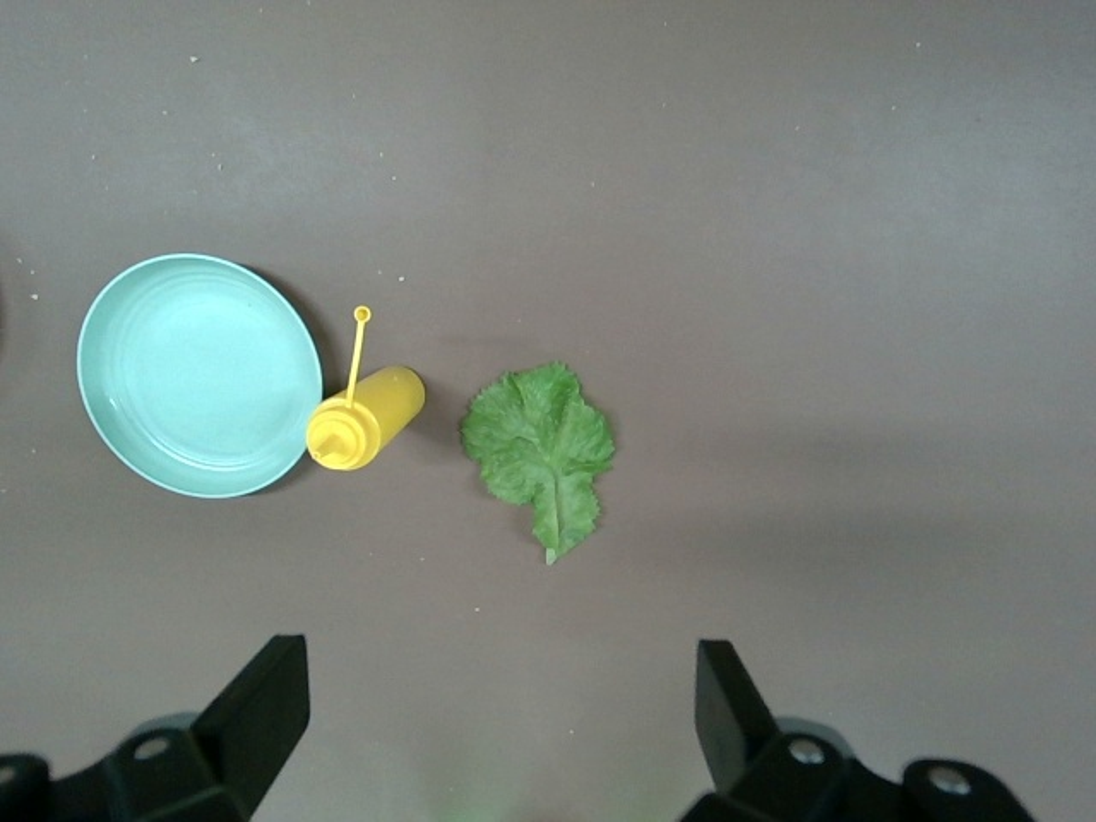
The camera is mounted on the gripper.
closest between the yellow squeeze bottle and the mint-green plate: yellow squeeze bottle
true width of the green lettuce leaf (inches): 4.4
